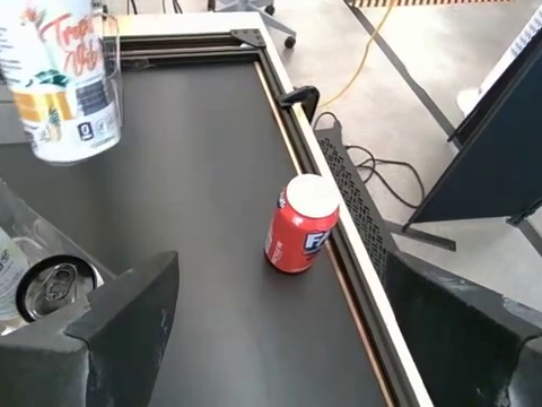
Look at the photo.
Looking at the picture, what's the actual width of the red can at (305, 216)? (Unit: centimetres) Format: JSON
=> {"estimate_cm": 6}
